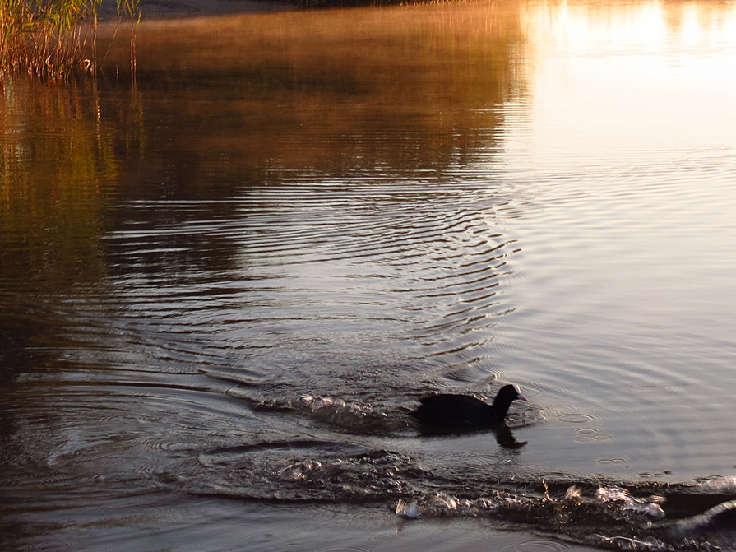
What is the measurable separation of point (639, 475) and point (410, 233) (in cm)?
319

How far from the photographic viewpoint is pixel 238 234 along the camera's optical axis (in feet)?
22.6

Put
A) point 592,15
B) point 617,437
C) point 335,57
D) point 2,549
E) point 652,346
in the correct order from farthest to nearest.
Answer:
1. point 592,15
2. point 335,57
3. point 652,346
4. point 617,437
5. point 2,549

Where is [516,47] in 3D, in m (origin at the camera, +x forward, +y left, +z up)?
(16.95, -1.99, 3.08)

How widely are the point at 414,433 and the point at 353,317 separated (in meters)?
1.24

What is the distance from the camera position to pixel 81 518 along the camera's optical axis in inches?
140

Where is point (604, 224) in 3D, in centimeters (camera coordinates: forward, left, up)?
(698, -131, 28)

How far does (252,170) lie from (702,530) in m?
5.73

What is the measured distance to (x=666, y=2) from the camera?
83.1 ft

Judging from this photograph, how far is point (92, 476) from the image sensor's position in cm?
381

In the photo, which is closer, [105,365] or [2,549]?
[2,549]

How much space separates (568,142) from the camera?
9.66m

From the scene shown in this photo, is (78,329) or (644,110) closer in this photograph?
(78,329)

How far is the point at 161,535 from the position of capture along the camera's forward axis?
3461 mm

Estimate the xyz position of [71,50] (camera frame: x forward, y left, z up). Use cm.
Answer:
(1535, 362, 275)

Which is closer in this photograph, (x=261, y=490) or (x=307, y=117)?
(x=261, y=490)

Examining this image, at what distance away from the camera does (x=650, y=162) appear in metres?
8.83

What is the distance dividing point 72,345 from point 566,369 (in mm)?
1919

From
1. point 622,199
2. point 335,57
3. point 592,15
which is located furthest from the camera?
point 592,15

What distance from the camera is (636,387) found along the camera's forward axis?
4.51 m

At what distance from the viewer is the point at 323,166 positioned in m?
8.84

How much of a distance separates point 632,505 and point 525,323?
1718 mm

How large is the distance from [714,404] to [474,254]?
219 cm
